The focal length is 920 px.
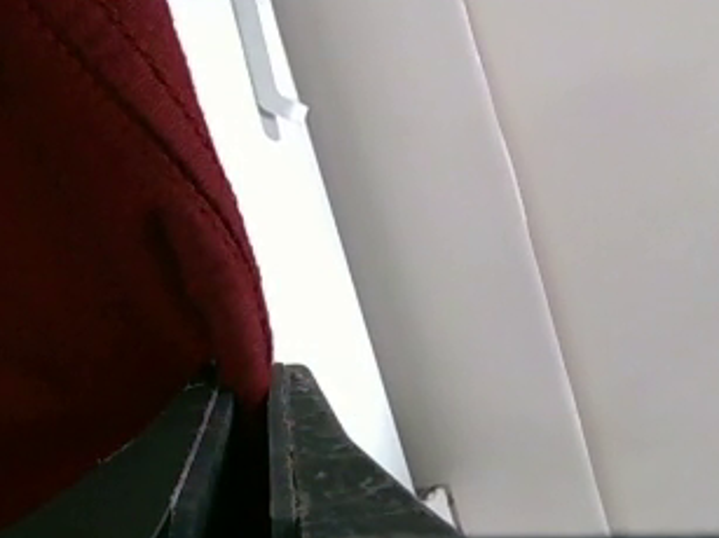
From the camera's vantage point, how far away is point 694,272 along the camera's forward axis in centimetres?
75.3

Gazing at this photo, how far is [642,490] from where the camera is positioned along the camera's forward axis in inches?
30.82

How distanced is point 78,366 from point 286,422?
4.9 cm

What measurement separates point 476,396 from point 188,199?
2.343ft

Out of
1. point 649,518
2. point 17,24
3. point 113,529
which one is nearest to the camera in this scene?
point 113,529

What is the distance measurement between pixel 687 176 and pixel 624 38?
0.400 feet

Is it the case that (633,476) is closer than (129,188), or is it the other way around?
(129,188)

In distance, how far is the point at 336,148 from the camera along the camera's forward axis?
840mm

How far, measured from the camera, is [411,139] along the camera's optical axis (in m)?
0.82

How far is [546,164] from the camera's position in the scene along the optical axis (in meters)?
0.78

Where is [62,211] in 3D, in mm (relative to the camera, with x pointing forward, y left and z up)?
(138, 46, 9)

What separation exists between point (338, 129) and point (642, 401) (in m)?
0.35

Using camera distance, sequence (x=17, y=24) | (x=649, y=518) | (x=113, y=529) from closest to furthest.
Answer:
(x=113, y=529) → (x=17, y=24) → (x=649, y=518)

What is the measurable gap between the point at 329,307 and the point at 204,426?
61.5 centimetres

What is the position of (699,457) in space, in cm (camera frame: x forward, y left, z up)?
(76.5, -27.5, -15.3)

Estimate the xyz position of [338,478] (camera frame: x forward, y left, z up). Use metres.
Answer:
(0.093, 0.002, -0.021)

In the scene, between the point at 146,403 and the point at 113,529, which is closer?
the point at 113,529

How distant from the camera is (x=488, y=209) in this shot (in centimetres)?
80.1

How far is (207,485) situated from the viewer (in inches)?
3.65

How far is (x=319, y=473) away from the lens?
94 mm

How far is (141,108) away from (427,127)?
0.70 metres

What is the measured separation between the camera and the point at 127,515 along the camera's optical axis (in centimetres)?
8.1

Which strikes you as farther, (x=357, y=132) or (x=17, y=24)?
(x=357, y=132)
